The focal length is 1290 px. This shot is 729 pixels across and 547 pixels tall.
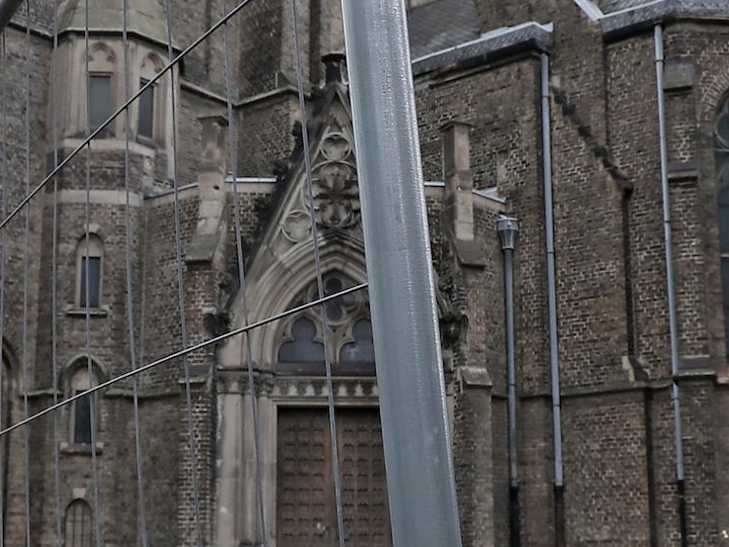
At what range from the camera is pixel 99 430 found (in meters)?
2.67

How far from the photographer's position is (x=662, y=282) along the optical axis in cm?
1802

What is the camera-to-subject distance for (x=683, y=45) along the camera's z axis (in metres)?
18.7

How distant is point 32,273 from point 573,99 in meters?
17.5

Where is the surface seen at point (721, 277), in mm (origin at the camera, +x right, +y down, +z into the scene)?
(5066, 58, 18237)

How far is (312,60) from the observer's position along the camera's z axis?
3507mm

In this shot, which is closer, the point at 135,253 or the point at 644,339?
the point at 135,253

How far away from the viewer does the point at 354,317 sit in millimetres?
2304

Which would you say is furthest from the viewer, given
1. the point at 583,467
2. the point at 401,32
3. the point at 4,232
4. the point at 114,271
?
the point at 583,467

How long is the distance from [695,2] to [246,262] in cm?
1799

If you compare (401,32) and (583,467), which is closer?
(401,32)

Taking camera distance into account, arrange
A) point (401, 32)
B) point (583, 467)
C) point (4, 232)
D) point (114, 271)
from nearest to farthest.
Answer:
point (401, 32) < point (114, 271) < point (4, 232) < point (583, 467)

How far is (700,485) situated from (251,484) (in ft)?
53.2

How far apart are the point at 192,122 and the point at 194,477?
114 cm

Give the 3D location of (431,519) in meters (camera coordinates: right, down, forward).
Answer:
(0.07, 0.24, 1.26)

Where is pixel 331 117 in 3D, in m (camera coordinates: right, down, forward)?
(-0.07, -0.32, 2.63)

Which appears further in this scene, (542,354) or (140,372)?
(542,354)

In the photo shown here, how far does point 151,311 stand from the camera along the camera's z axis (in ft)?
7.04

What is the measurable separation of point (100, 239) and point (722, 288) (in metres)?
16.9

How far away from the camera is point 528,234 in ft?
62.6

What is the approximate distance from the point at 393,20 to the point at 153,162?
0.94 metres

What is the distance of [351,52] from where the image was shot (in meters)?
1.38

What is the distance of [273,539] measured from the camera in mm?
1877
